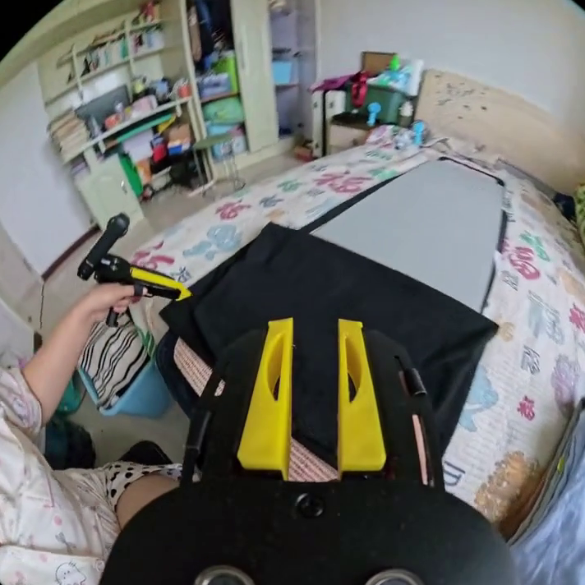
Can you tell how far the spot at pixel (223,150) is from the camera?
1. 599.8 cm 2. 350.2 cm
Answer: 2
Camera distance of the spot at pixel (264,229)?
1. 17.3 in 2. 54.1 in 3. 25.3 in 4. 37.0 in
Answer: 4
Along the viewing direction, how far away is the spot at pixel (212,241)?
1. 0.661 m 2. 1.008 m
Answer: 2
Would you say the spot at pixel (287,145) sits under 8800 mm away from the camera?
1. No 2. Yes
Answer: 2
